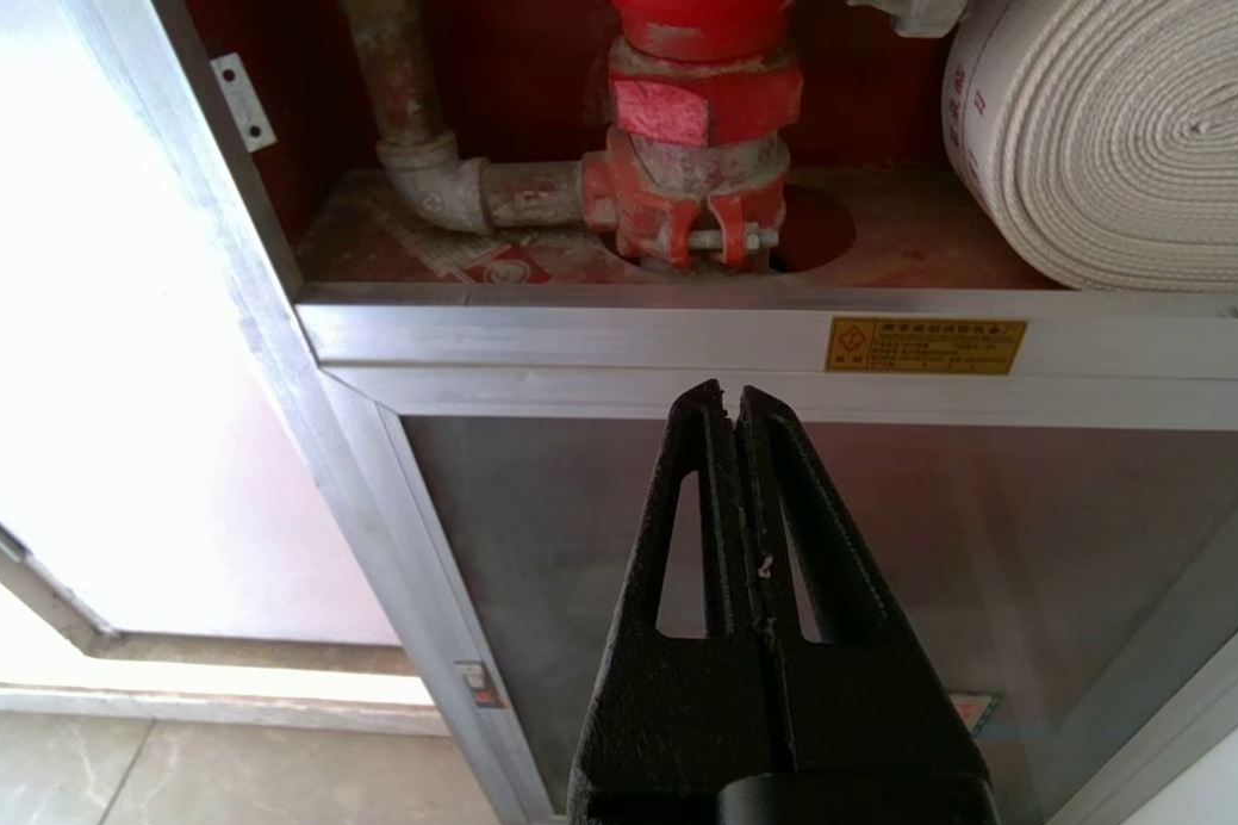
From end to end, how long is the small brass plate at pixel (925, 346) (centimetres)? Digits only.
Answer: 9.0
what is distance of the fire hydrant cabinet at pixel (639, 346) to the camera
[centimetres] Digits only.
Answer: 38.1
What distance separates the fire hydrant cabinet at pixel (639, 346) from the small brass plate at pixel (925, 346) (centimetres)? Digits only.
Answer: 13.7
